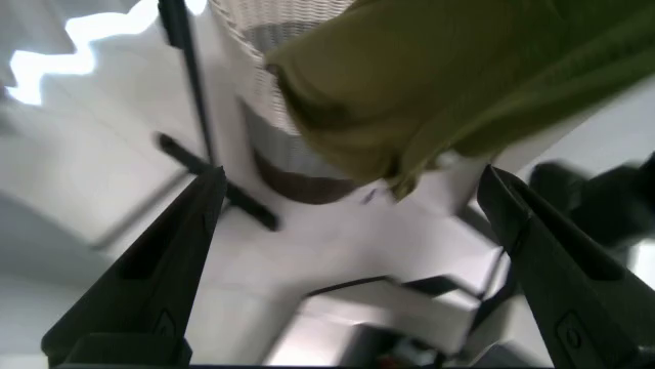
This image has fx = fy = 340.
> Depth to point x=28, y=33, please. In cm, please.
I'd estimate 85.4 cm.
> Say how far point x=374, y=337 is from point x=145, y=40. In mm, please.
roughly 1095 mm
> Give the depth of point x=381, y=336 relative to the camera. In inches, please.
It's roughly 20.8 in from the lens.
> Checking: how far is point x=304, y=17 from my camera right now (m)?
0.726 m from the camera.
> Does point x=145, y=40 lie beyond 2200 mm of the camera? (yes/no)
No.
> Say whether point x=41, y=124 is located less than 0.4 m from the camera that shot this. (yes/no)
No.
